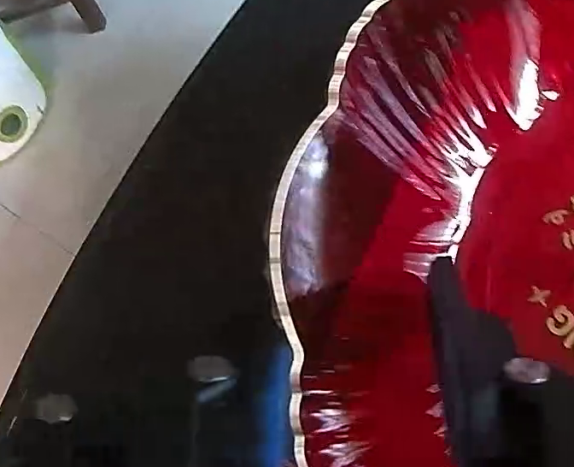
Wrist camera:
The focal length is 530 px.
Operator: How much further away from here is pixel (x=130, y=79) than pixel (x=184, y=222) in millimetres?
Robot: around 940 mm
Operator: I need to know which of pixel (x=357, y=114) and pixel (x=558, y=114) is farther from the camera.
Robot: pixel (x=558, y=114)
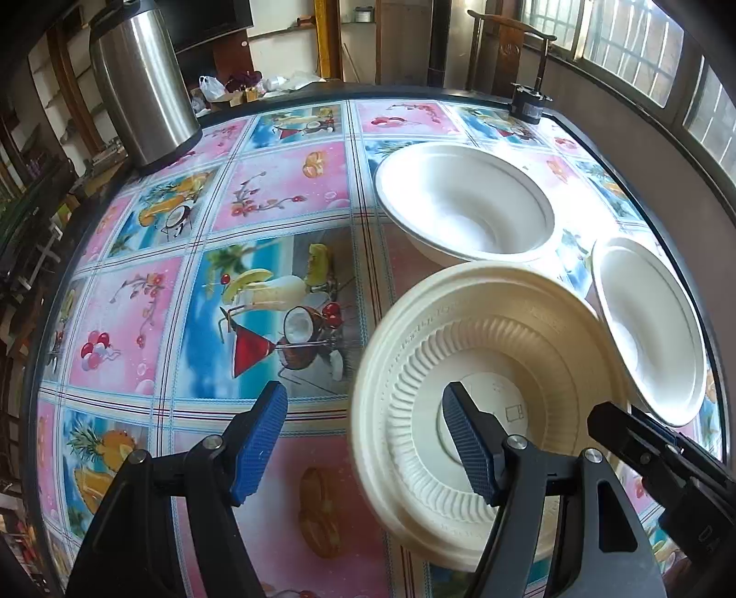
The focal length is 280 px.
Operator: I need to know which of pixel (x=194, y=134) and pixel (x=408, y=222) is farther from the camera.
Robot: pixel (x=194, y=134)
